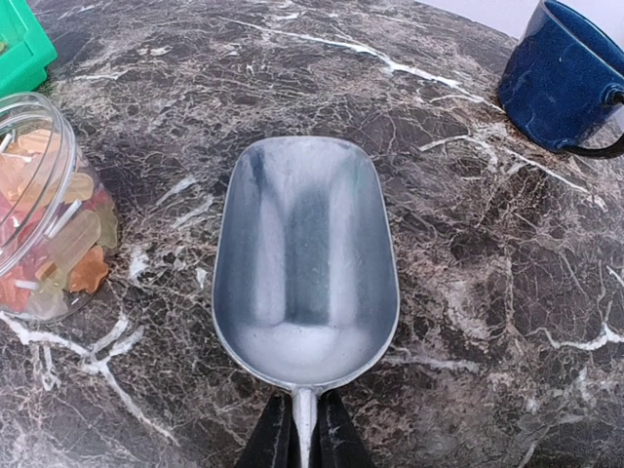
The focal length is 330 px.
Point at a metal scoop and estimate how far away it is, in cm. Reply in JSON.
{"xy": [306, 285], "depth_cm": 11.0}
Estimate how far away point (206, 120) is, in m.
0.176
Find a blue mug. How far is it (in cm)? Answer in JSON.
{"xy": [562, 82], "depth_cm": 14.9}
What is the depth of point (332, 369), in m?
0.088
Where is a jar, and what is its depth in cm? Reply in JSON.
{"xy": [57, 209], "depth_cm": 9.2}
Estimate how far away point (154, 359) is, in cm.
12.0
